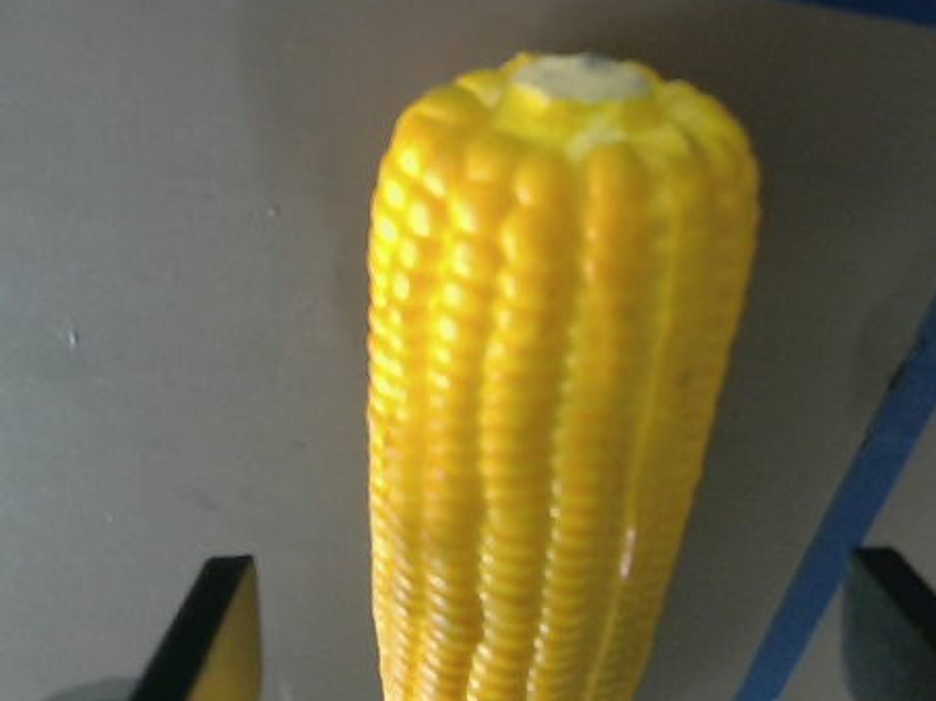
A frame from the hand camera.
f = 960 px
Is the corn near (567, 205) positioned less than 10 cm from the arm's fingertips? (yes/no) yes
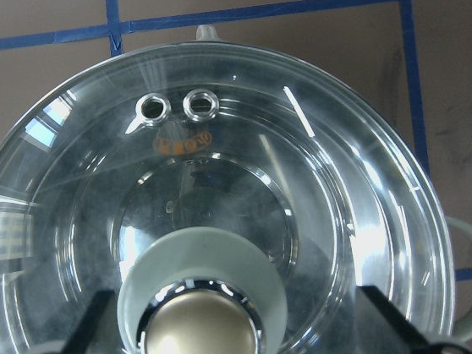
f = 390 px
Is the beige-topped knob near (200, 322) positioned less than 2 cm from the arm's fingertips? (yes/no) no
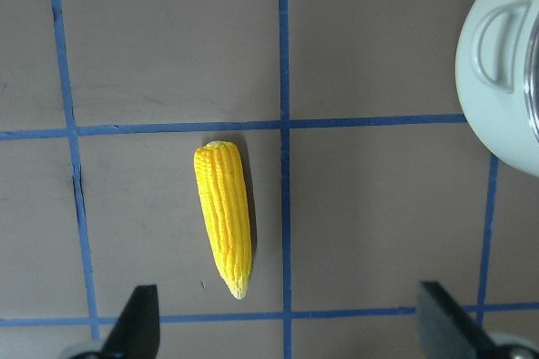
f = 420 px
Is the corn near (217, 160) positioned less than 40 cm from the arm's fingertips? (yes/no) yes
